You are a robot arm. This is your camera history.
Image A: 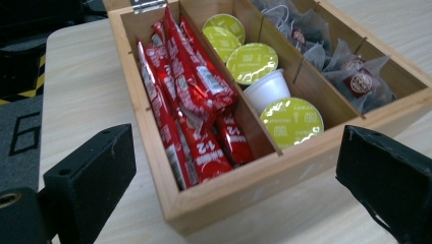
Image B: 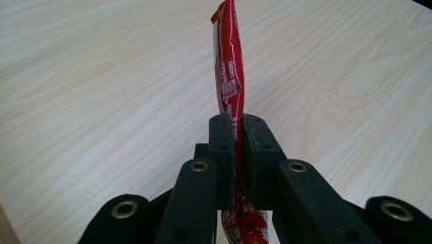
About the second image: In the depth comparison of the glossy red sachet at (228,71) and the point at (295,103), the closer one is the glossy red sachet at (228,71).
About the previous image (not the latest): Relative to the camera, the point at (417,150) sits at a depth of 22.3 centimetres.
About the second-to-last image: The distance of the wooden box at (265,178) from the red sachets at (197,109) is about 6.4 centimetres.
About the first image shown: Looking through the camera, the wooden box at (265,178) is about 13.4 centimetres away.
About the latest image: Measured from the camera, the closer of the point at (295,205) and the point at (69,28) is the point at (295,205).
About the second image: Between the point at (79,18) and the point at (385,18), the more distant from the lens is the point at (385,18).
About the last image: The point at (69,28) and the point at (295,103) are 23.1 centimetres apart.
